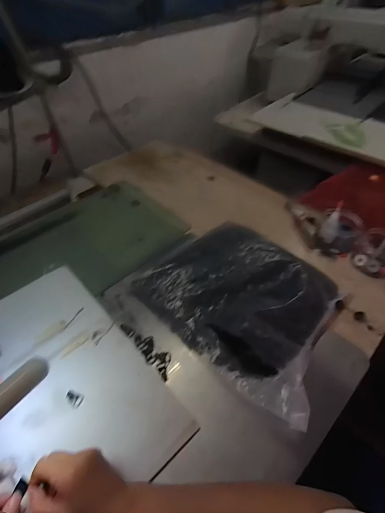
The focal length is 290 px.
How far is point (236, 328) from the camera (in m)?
0.490
